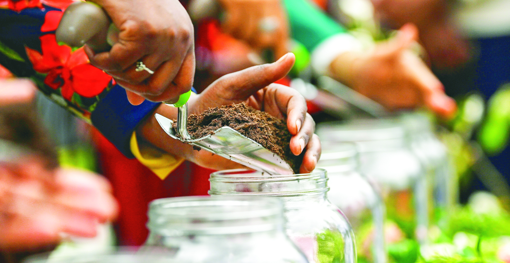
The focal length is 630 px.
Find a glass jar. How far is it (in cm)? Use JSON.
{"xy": [388, 169], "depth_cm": 84.6}
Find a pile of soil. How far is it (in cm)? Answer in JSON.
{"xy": [248, 128], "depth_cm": 49.8}
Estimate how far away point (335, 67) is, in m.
1.135
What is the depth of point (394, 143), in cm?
87.3
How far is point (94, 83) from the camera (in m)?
0.575
